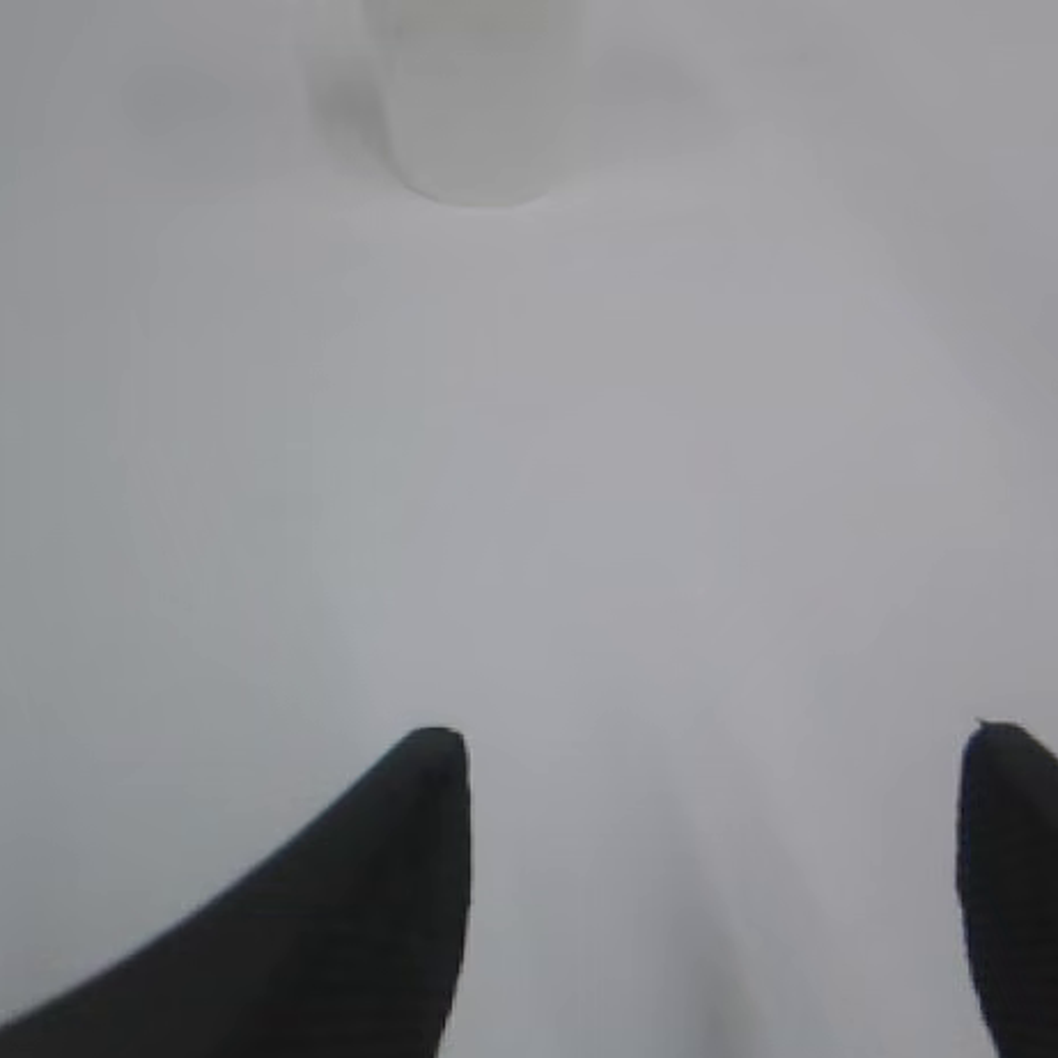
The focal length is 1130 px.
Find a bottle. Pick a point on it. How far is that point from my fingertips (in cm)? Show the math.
Where the fingertips would meet: pixel (721, 847), depth ≈ 12.0 cm
Bottle: pixel (478, 74), depth ≈ 30.7 cm
Ahead = object depth − fingertip depth = 30.7 − 12.0 = 18.7 cm
Right of the fingertips ≈ -6.1 cm
Down from the fingertips ≈ -15.4 cm
Total distance = √(ahead² + right² + down²) = √(18.7² + (-6.1)² + (-15.4)²) = 25.0 cm
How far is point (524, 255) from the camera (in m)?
0.323
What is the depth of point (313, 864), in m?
0.089
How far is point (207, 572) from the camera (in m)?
0.234
